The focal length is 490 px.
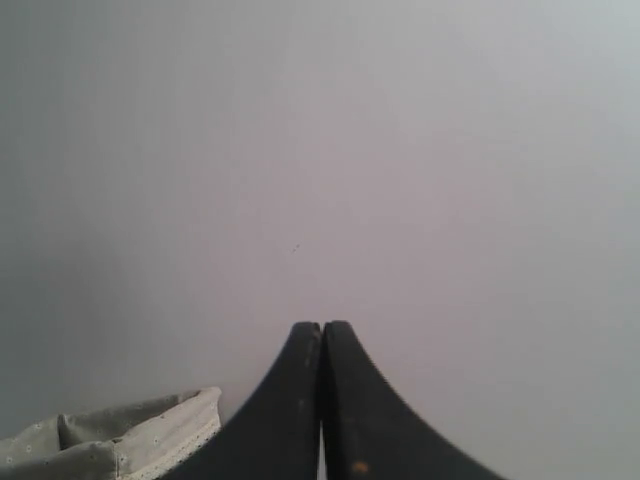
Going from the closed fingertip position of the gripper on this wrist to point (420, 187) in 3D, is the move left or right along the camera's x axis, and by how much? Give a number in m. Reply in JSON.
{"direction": "right", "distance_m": 0.140}

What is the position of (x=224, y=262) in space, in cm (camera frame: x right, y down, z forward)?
(-14.0, 6.1, 73.2)

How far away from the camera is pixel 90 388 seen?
77.0cm

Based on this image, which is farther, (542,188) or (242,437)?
(542,188)

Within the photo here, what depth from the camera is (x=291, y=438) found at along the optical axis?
70 millimetres

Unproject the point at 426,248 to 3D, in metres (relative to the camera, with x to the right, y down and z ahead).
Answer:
(0.150, 0.037, 0.685)

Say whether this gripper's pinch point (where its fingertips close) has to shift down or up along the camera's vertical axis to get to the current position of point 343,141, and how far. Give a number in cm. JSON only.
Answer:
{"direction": "up", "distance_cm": 14.8}

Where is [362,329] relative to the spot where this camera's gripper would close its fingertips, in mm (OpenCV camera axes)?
(60, 120, 580)

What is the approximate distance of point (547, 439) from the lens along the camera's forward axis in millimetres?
650

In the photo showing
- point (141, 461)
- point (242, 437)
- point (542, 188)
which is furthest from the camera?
point (542, 188)

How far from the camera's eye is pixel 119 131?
2.473ft

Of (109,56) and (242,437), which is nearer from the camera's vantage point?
(242,437)

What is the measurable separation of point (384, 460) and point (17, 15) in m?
0.93

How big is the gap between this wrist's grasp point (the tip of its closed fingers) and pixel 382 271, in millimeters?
584

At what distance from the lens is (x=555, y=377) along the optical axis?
2.134 feet

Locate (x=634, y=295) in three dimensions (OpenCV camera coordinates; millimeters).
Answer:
(402, 94, 634)

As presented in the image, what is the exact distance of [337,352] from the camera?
10.0 centimetres

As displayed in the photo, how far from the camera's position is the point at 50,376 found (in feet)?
2.56

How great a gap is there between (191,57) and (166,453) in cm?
53.3

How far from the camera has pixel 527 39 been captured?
0.67 meters

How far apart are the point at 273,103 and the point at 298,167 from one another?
10.0 cm

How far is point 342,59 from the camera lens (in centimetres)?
70.5

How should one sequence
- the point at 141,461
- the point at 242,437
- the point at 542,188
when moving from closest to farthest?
the point at 242,437, the point at 141,461, the point at 542,188

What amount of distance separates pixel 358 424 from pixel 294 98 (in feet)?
2.21

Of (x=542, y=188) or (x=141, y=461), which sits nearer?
(x=141, y=461)

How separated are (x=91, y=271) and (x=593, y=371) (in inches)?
28.49

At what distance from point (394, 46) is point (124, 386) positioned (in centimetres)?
64.5
